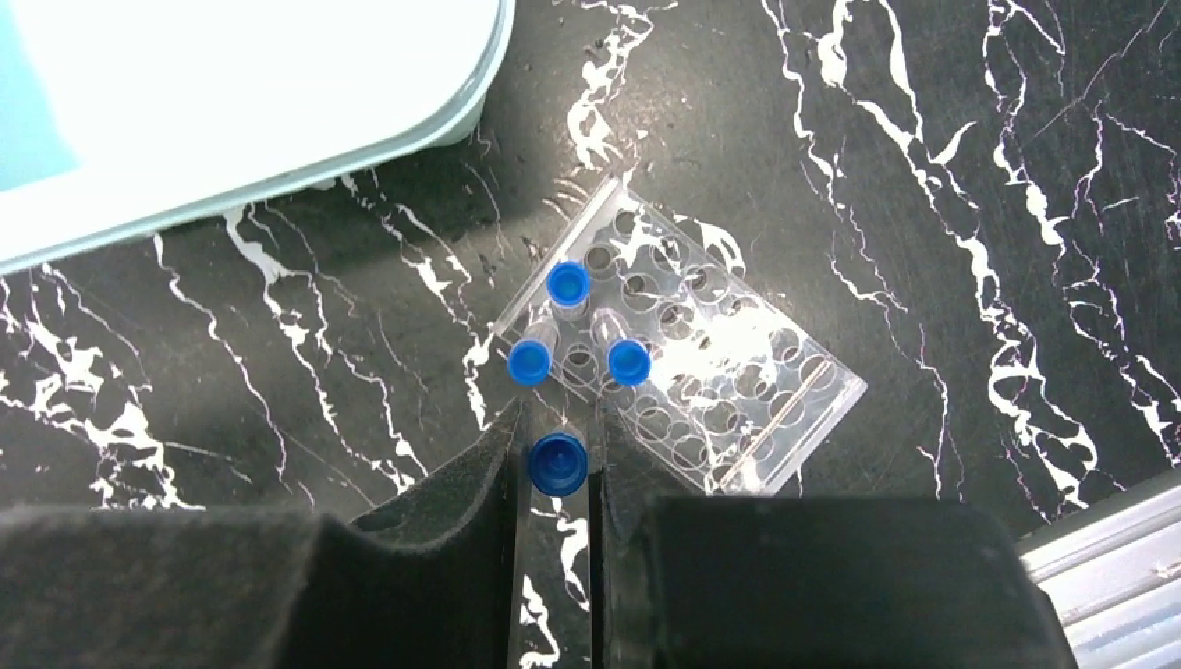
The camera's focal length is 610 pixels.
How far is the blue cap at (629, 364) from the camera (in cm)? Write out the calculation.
True span ≈ 1.4 cm
Edge pixels: (629, 339), (629, 385)
Span in the image = 385 - 339 = 46 px
Depth = focal length * true span / span in the image = 610 * 1.4 / 46 = 18.6 cm
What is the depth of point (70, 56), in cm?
23.7
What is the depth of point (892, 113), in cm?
25.6
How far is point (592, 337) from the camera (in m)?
0.266
